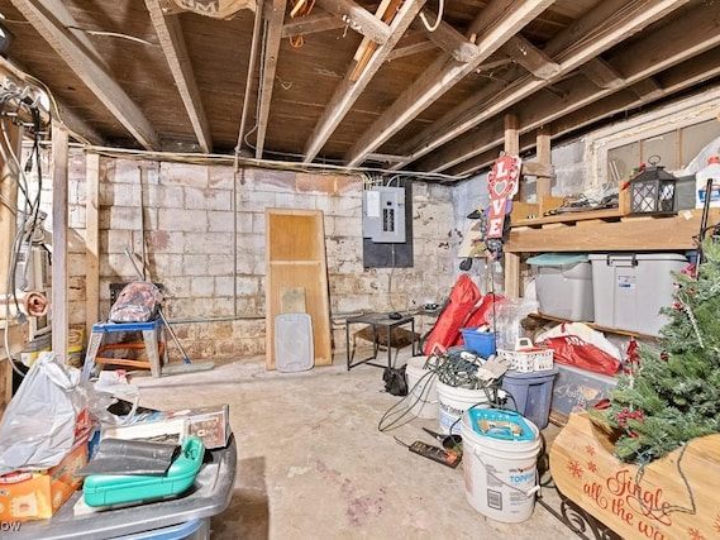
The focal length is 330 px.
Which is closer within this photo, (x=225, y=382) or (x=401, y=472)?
(x=401, y=472)

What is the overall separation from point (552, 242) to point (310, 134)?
2.41 meters

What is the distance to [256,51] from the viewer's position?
5.79ft

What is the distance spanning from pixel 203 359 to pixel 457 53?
362 centimetres

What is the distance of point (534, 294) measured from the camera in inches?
110

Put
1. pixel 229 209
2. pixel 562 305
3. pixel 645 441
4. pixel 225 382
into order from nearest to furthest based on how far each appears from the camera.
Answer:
pixel 645 441, pixel 562 305, pixel 225 382, pixel 229 209

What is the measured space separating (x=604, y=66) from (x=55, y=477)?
3102 mm

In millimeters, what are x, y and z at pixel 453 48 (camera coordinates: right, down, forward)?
(476, -1131, 1688)

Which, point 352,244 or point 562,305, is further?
point 352,244

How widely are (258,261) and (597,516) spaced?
345 centimetres

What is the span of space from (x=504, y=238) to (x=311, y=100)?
6.33 ft

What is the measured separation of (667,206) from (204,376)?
12.1ft

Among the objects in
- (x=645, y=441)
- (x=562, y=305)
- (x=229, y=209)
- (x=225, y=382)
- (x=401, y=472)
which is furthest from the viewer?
(x=229, y=209)

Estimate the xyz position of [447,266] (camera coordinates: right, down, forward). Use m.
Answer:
(1.19, -0.05, 4.54)

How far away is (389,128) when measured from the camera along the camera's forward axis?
2687 mm

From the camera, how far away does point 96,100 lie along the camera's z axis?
2529 mm

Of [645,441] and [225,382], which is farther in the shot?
[225,382]

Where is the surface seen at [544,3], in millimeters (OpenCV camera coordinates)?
(742, -1075, 1336)

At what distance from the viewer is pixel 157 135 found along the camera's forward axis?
3327mm

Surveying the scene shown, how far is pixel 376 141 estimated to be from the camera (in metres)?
2.95

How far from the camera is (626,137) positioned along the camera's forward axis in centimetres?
251

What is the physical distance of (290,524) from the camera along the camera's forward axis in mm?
1432

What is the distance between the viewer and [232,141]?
11.5ft
